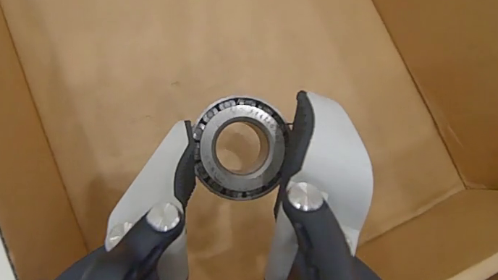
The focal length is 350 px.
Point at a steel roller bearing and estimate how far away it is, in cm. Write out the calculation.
Position in the image: (255, 180)
Endpoints: (241, 97), (241, 200)
Apparent span = 200 - 97 = 103 px
Real span ≈ 3.6 cm
Distance = focal length * real span / apparent span = 350 * 3.6 / 103 = 12.2 cm
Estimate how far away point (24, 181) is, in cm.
14.2
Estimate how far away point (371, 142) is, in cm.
18.3
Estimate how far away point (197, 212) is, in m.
0.177
